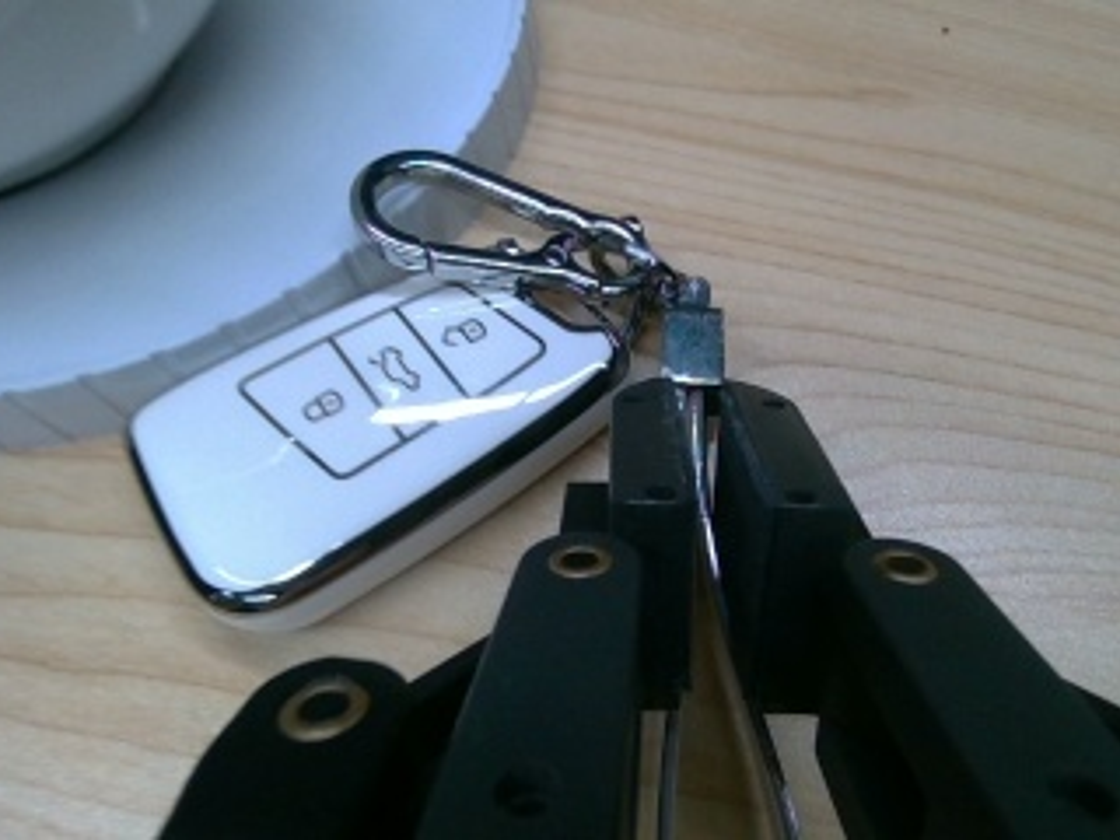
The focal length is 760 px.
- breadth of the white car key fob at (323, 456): 3.8 cm.
